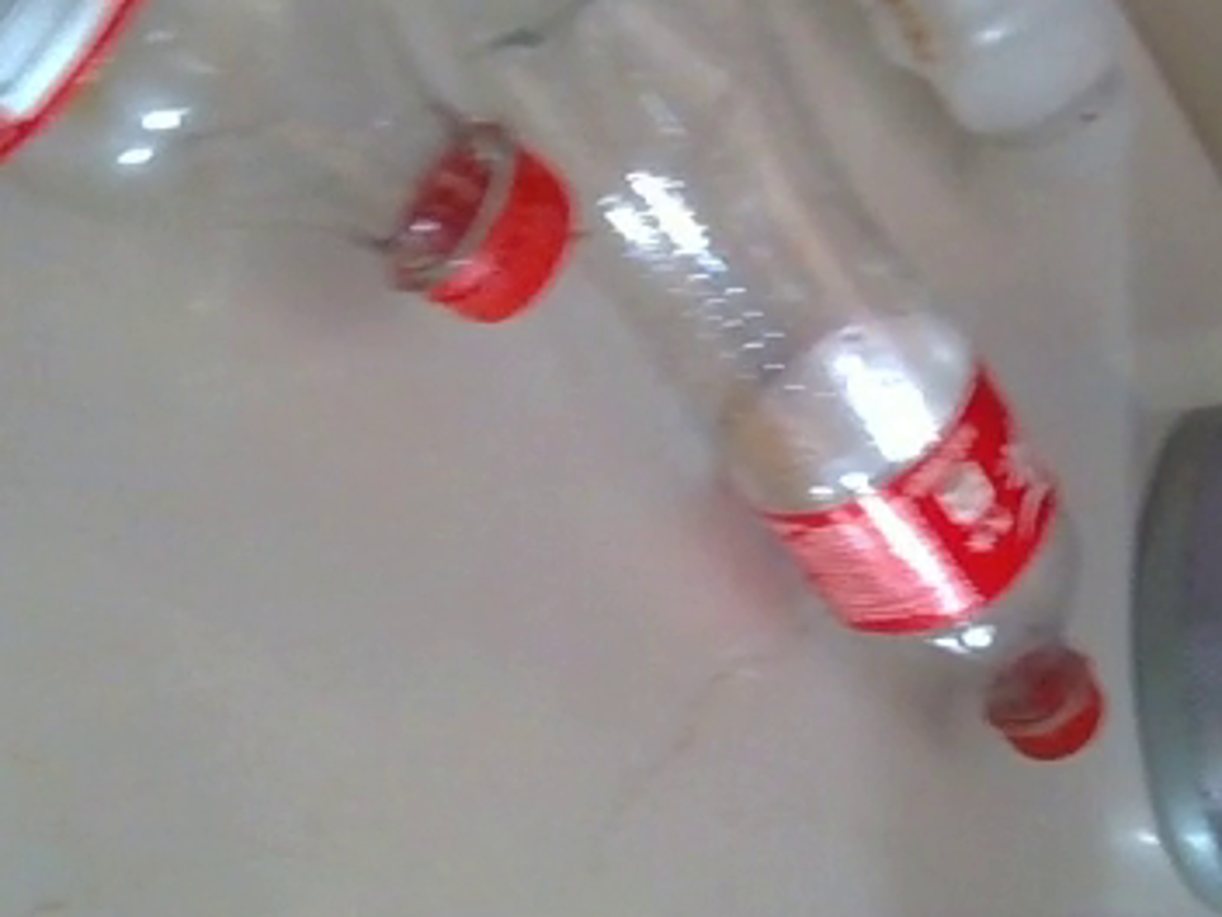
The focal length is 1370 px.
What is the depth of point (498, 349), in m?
0.274
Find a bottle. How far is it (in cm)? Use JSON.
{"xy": [862, 422], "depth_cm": 28.3}
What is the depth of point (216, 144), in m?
0.181
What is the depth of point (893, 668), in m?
0.377
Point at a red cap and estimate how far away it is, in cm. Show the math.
Location: (1046, 699)
Endpoints: (1013, 741), (1089, 665)
Apparent span = √((1089 - 1013)² + (741 - 665)²) = 107 px
Real span ≈ 2.9 cm
Depth = focal length · real span / apparent span = 1370 · 2.9 / 107 = 37.1 cm
